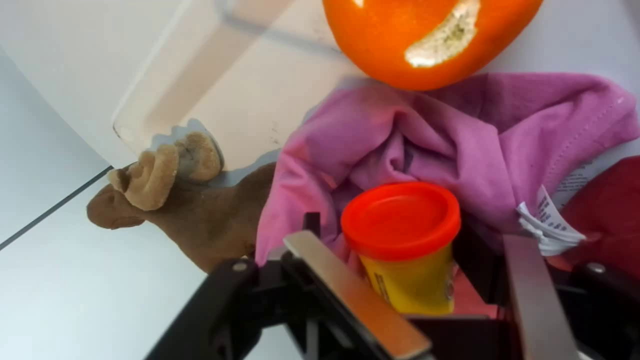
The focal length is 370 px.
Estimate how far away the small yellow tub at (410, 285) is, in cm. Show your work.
Real size ≈ 3.9 cm
Opposite edges: (349, 244), (452, 249)
Size in pixels = √((452 - 349)² + (249 - 244)²) = 103 px
Depth = focal length · real size / size in pixels = 370 · 3.9 / 103 = 14.0 cm
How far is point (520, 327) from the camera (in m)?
0.078
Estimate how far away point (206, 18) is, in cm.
20.5
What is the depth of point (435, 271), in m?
0.138
